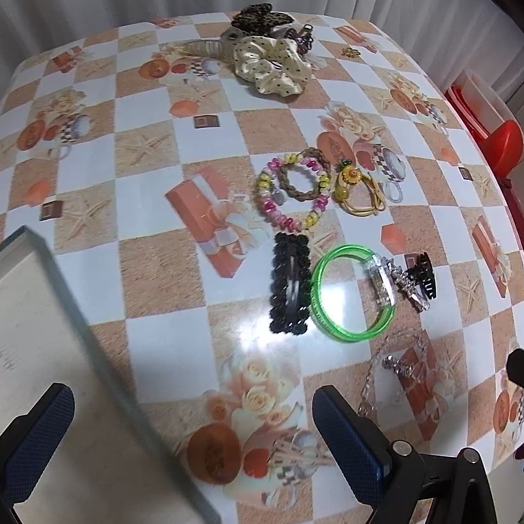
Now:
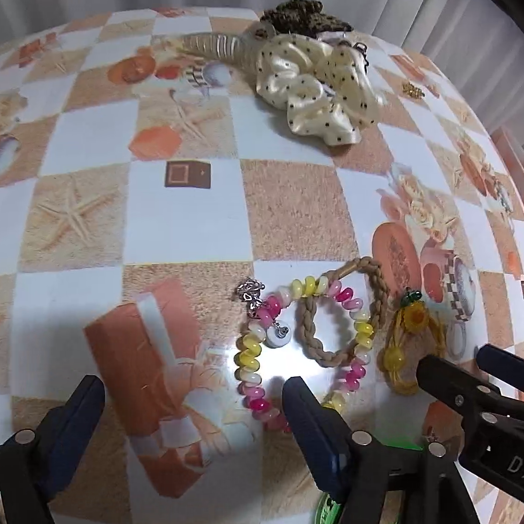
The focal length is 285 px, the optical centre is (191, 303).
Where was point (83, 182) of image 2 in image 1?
[147, 131]
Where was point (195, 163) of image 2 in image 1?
[209, 116]
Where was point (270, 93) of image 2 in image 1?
[244, 73]
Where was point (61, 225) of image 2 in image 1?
[139, 152]
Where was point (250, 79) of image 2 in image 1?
[231, 66]
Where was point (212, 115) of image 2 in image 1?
[213, 90]
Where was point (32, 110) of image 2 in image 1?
[91, 99]
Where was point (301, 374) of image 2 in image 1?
[288, 202]
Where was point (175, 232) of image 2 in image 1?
[205, 147]
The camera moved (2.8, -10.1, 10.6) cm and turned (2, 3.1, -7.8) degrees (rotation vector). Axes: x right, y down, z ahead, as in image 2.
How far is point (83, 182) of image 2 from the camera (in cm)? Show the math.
In image 1: (147, 131)
Lens distortion: too large to triangulate
Estimated depth ≈ 14.8 cm
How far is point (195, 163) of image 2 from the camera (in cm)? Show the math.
In image 1: (209, 116)
Lens distortion: too large to triangulate
Estimated depth ≈ 15.0 cm
